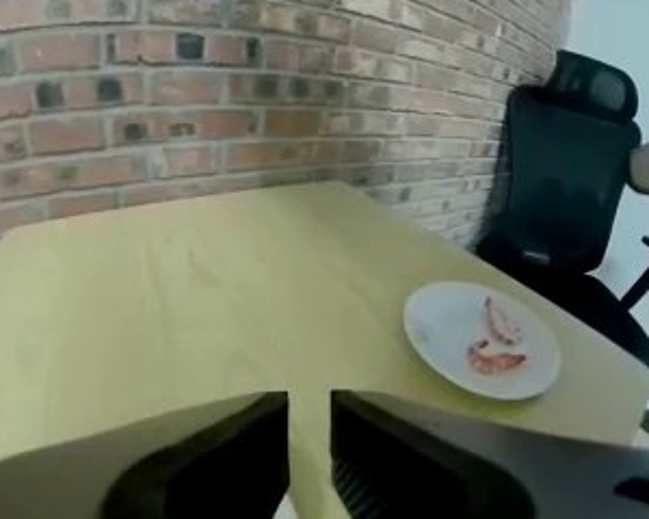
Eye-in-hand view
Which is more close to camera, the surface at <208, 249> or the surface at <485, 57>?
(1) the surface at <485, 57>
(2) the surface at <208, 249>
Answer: 2
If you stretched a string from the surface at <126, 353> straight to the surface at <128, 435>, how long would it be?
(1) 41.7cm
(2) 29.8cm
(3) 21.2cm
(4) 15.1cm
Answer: 3
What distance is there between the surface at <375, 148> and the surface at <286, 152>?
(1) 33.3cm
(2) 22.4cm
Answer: 2
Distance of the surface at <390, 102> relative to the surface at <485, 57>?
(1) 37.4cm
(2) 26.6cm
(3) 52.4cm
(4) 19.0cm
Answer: 1
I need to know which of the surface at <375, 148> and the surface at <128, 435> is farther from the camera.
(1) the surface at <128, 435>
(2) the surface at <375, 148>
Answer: 2
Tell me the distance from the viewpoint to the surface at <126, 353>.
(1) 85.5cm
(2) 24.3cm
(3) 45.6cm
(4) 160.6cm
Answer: 2
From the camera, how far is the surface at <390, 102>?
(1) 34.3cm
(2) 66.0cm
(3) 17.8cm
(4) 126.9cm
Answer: 2
